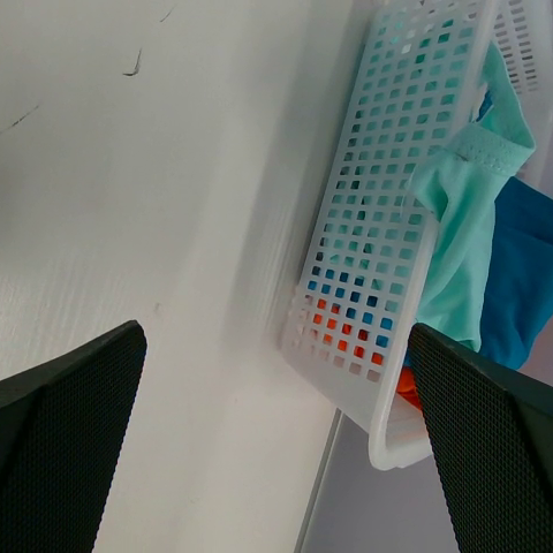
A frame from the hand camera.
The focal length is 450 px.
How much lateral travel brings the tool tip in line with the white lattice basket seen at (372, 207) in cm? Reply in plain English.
6.0 cm to the right to line up with the white lattice basket seen at (372, 207).
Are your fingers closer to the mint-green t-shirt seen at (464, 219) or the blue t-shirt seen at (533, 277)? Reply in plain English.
The mint-green t-shirt is the nearer one.
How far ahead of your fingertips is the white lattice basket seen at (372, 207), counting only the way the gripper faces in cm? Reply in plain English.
About 13.4 cm, forward only.
